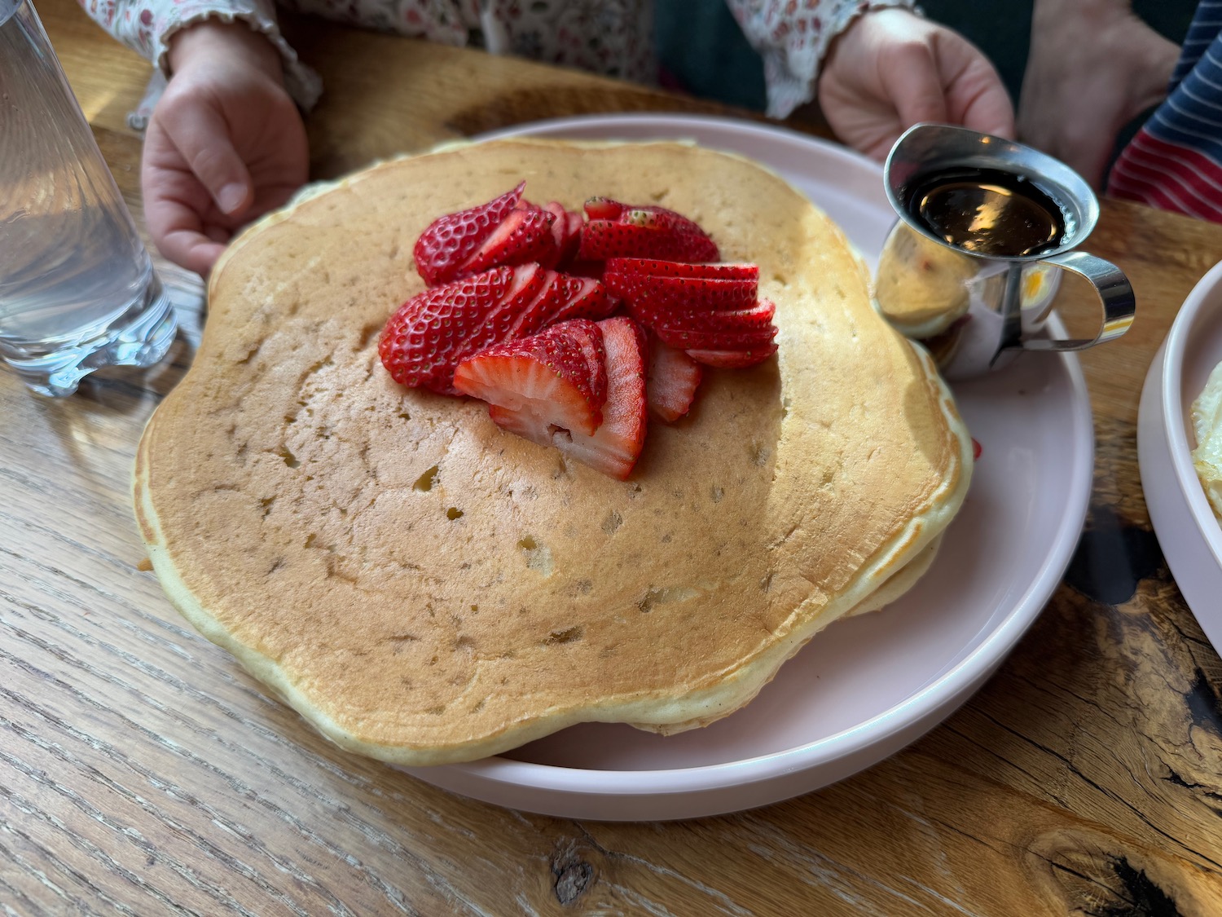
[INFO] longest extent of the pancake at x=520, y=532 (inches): 9.2
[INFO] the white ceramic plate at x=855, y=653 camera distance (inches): 11.9
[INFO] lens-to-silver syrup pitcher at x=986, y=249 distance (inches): 12.6
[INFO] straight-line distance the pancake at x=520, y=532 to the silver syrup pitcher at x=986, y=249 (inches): 6.3
